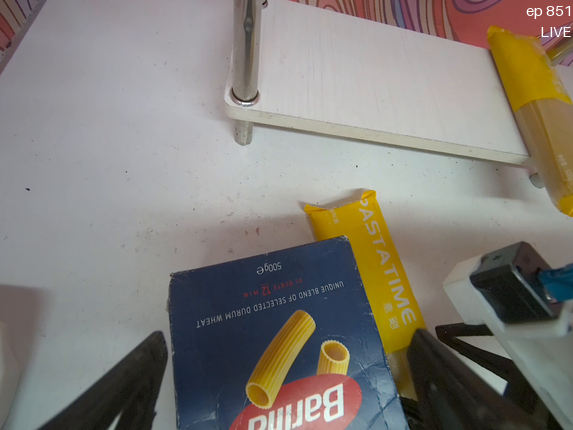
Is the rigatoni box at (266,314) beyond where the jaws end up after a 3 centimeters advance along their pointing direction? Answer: Yep.
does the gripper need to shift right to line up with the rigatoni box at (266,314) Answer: Nope.
